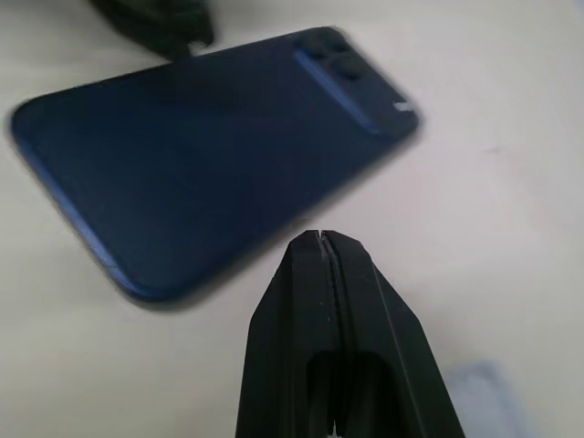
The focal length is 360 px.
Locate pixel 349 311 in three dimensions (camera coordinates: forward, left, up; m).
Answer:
(0.064, -0.011, -0.017)

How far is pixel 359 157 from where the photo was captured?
6.03 inches

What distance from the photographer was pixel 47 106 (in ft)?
0.38

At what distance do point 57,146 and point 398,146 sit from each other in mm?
133

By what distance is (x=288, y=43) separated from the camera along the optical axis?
6.79 inches

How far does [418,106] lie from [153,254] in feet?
0.48

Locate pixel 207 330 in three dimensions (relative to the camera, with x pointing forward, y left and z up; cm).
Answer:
(9.7, 2.2, -3.1)

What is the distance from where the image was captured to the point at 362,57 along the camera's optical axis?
18.9 centimetres

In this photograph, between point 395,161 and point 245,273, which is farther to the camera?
point 395,161

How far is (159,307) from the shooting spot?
0.10m

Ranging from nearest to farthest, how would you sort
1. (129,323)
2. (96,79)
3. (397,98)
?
(129,323) → (96,79) → (397,98)

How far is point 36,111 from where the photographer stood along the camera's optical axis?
11.4 centimetres

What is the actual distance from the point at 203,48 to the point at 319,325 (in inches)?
5.25

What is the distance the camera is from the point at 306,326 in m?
0.06

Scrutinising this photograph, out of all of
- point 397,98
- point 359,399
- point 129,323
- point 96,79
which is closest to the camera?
point 359,399

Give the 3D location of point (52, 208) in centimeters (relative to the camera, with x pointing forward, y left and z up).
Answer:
(10.2, 6.8, 0.3)

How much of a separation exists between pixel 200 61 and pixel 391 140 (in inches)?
3.51

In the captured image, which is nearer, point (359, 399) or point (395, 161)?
point (359, 399)

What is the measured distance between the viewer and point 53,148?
110 millimetres

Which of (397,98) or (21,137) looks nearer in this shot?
(21,137)

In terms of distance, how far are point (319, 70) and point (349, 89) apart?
1.7 cm

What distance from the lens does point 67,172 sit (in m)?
0.11

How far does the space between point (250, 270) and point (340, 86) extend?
105 millimetres
